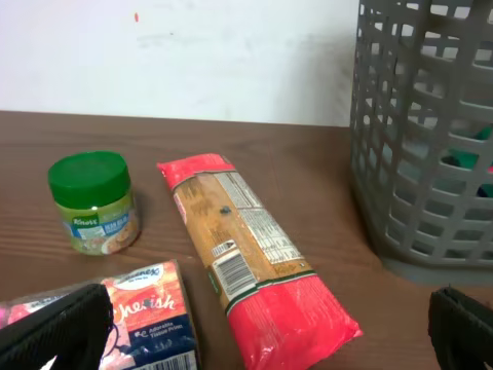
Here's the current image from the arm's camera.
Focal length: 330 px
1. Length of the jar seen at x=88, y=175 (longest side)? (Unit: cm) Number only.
9.7
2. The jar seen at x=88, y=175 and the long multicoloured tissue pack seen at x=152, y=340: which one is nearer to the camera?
long multicoloured tissue pack
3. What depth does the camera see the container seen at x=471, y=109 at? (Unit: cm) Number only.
20.7
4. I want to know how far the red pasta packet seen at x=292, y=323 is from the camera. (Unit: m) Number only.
0.239
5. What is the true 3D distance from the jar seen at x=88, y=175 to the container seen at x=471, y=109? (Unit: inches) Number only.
11.8
